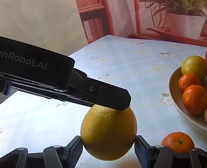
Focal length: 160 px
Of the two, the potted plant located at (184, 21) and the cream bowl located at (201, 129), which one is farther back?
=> The potted plant is the more distant one.
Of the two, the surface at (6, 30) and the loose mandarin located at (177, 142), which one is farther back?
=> The surface at (6, 30) is the more distant one.
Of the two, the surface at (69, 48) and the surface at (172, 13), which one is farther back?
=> The surface at (69, 48) is the more distant one.
